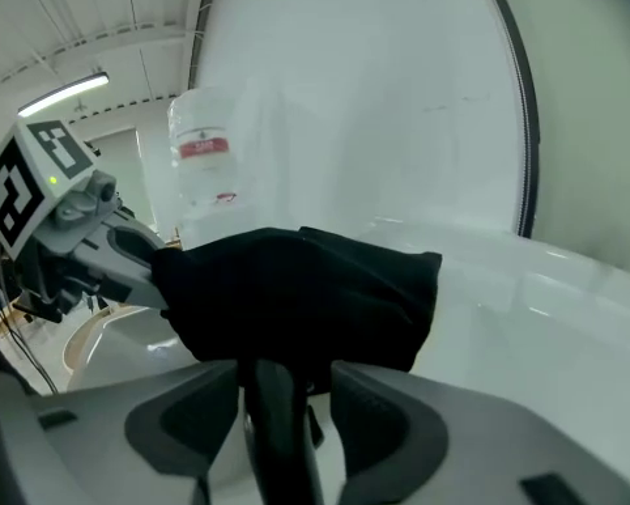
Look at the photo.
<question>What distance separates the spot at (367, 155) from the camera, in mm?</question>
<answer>I'd say 418 mm.</answer>
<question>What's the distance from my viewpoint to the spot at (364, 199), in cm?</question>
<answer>About 46.4 cm from the camera.</answer>
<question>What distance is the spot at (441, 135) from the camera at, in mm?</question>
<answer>It's about 284 mm away.</answer>
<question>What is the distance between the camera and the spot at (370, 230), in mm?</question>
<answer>Close to 471 mm.</answer>
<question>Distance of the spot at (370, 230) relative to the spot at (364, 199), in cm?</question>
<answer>About 7.5 cm, straight-line.</answer>
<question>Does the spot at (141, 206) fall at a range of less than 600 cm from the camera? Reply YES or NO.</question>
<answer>YES.</answer>
